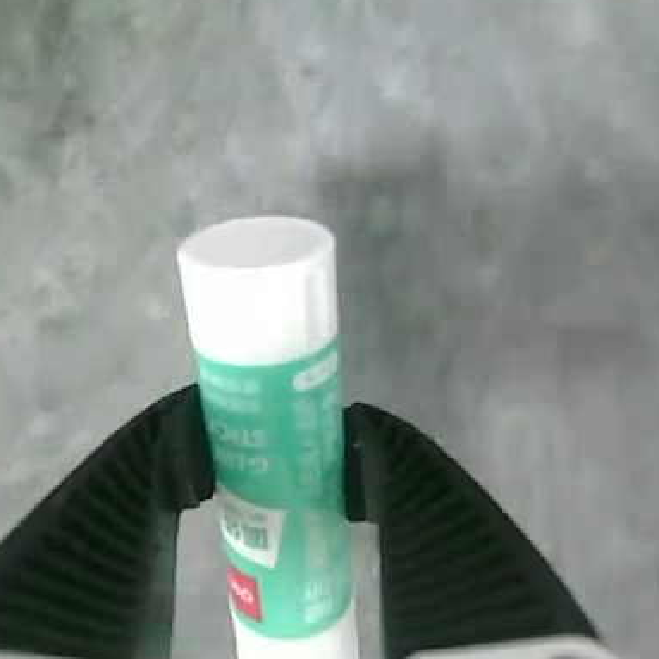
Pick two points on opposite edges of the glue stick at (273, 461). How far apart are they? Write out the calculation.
Physical size ≈ 2.0 cm
Opposite edges: (214, 465), (343, 458)
Size in the image = sqrt((343 - 214)^2 + (465 - 458)^2) = 129 px
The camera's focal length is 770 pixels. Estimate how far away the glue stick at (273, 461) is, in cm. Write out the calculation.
Depth = focal length * physical size / size in the image = 770 * 2.0 / 129 = 11.9 cm
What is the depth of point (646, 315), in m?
0.135
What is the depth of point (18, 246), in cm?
13.3
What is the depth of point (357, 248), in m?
0.131
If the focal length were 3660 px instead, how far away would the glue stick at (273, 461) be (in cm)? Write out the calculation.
Depth = focal length * physical size / size in the image = 3660 * 2.0 / 129 = 56.7 cm
